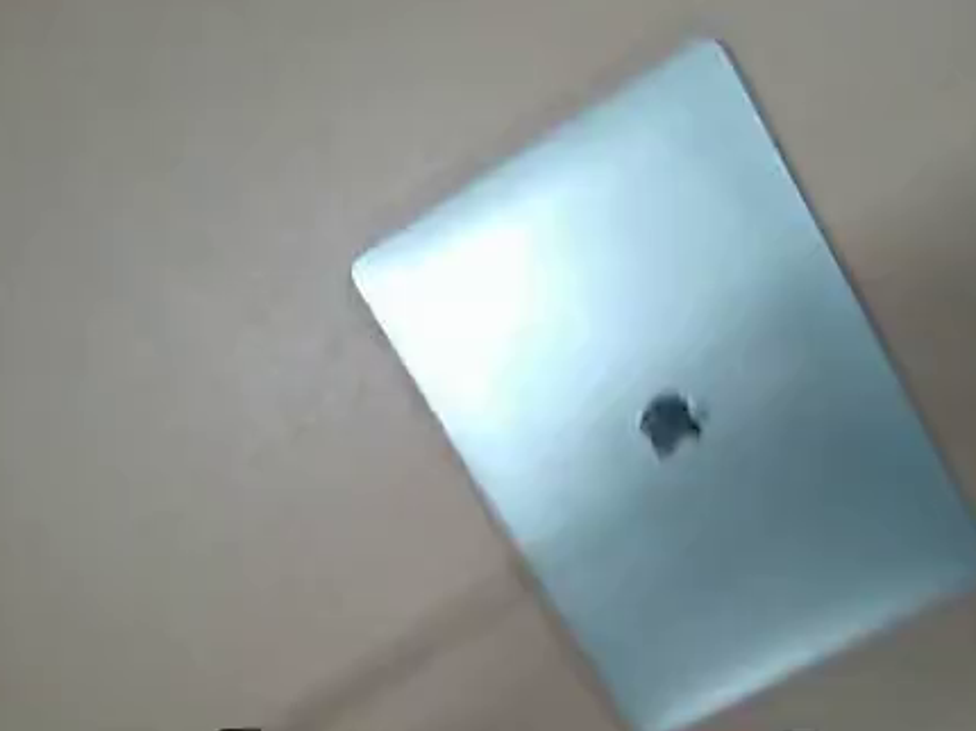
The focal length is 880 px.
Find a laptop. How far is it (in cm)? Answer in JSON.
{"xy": [675, 393], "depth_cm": 46.4}
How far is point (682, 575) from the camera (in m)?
0.487
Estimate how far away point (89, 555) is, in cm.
51.0
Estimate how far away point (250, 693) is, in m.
0.522
